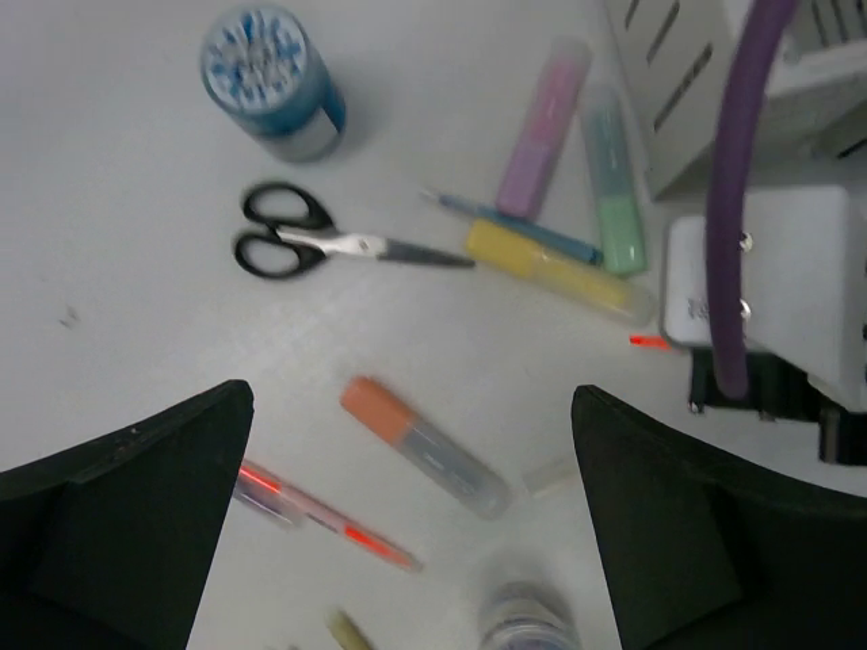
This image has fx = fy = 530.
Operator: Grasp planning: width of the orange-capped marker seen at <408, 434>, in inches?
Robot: 1.0
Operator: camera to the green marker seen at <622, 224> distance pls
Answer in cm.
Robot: 30.9
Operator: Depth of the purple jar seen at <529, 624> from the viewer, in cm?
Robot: 27.5
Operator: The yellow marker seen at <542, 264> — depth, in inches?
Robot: 12.4
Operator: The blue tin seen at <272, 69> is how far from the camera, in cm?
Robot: 28.6
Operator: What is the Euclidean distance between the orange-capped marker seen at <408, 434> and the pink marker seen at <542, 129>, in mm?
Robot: 202
